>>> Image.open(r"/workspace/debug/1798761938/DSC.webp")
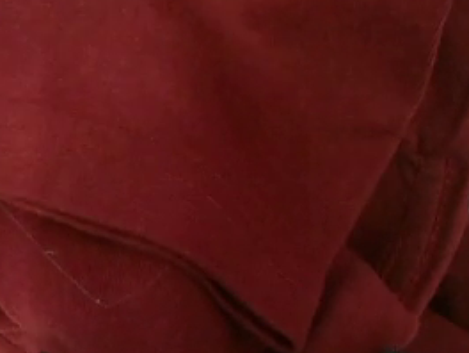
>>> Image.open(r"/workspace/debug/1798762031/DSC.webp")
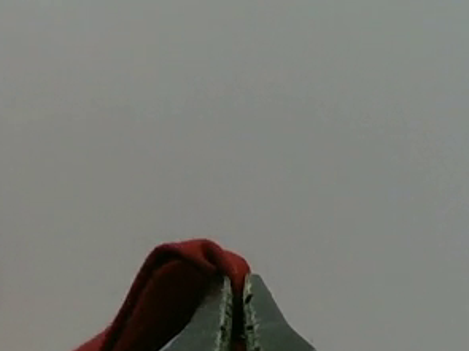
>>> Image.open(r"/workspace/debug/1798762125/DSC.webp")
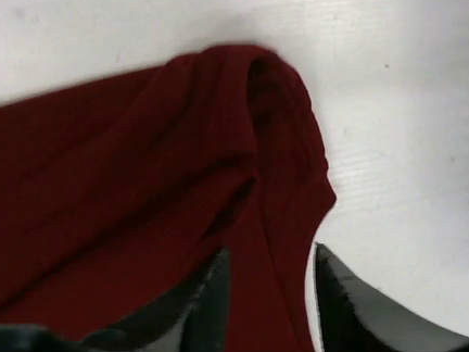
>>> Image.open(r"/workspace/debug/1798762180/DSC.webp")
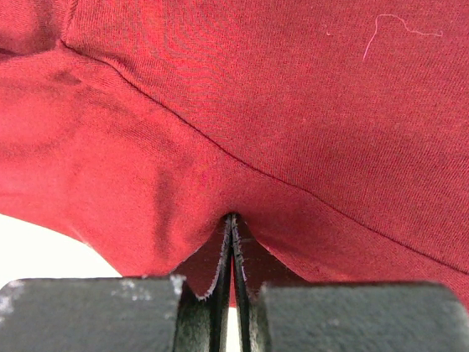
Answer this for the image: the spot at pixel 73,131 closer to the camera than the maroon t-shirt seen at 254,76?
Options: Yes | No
No
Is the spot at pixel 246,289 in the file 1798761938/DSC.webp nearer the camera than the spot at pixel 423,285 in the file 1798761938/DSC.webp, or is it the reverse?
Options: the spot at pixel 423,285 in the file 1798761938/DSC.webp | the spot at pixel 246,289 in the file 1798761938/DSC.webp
the spot at pixel 246,289 in the file 1798761938/DSC.webp
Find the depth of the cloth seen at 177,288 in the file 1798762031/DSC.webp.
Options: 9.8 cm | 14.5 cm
14.5 cm
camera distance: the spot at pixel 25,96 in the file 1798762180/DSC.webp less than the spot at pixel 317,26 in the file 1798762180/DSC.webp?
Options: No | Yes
No
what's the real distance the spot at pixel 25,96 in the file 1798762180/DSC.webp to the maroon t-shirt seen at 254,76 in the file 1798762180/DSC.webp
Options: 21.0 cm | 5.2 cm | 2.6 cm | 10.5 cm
10.5 cm
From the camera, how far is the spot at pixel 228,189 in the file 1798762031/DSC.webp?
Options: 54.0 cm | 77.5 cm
77.5 cm
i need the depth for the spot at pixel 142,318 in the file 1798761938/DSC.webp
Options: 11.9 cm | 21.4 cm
11.9 cm
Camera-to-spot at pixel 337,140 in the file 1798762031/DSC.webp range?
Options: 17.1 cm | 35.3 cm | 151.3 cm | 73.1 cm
73.1 cm
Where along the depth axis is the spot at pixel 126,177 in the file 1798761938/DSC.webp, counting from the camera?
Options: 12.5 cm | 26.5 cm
12.5 cm
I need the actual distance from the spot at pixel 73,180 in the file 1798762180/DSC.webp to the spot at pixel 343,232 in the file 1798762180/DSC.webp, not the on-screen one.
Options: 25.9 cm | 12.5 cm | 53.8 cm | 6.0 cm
12.5 cm
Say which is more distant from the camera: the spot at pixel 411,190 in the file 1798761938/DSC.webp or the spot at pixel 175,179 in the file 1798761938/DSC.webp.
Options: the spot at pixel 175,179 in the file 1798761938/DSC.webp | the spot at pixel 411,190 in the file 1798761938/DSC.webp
the spot at pixel 411,190 in the file 1798761938/DSC.webp
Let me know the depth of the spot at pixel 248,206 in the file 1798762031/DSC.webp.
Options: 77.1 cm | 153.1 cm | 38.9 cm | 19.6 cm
77.1 cm
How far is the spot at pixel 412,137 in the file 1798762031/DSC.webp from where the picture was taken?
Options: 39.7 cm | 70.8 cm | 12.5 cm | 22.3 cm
70.8 cm
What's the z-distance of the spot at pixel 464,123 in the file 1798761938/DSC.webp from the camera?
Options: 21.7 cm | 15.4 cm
15.4 cm
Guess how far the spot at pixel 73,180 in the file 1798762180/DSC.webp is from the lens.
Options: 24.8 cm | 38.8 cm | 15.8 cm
15.8 cm
